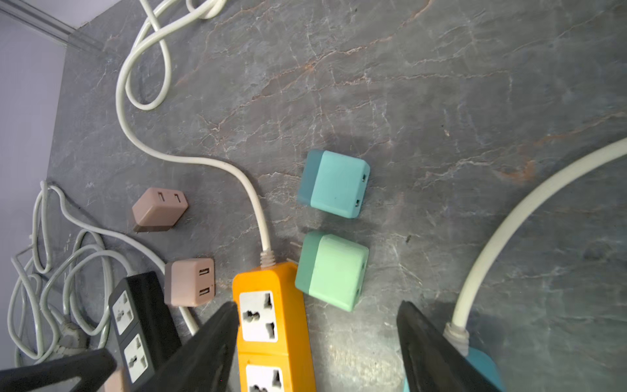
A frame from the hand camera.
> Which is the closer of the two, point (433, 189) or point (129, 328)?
point (433, 189)
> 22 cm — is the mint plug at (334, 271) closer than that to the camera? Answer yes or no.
yes
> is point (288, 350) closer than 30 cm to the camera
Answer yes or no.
yes
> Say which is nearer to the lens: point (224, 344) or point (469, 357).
point (224, 344)
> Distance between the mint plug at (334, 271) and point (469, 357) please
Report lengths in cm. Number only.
8.9
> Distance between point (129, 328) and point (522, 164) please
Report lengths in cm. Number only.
38.4
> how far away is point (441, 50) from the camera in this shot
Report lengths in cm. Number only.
16.1
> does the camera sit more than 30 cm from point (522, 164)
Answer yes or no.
no
